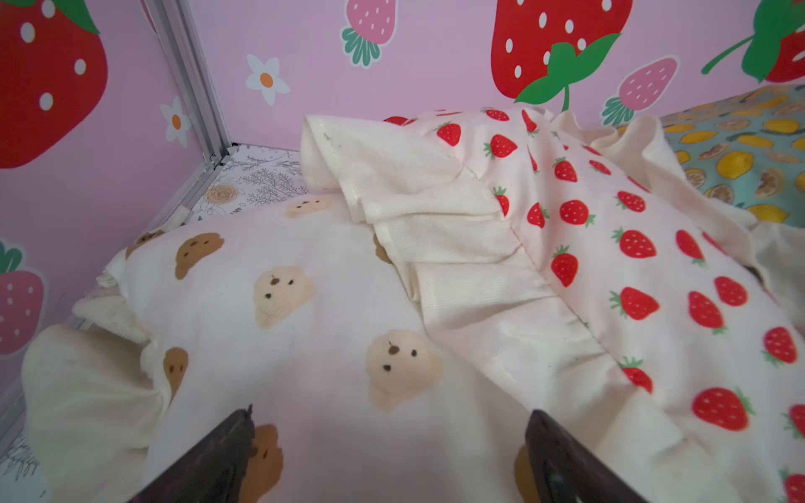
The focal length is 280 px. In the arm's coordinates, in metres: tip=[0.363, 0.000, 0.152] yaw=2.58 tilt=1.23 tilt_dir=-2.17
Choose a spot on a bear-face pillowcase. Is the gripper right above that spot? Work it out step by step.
Bear-face pillowcase: pixel (305, 305)
Where the gripper would land: (387, 445)
Error right in the image ≈ -0.051 m
Error up in the image ≈ 0.067 m
Image right, in the arm's axes = (cos(yaw), sin(yaw)) = (cos(2.58), sin(2.58)) = (-0.846, 0.533)
Image up, in the arm's axes = (-sin(yaw), cos(yaw)) = (-0.533, -0.846)
Move = error right * image right + error up * image up = -0.051 * (-0.846, 0.533) + 0.067 * (-0.533, -0.846) = (0.007, -0.084) m
Goal = tip + move = (0.363, 0.000) + (0.007, -0.084) = (0.370, -0.084) m
Distance to move = sqrt(0.007^2 + (-0.084)^2) = 0.084 m
Lined up (within 0.02 m)? 0.084 >= 0.02, so no
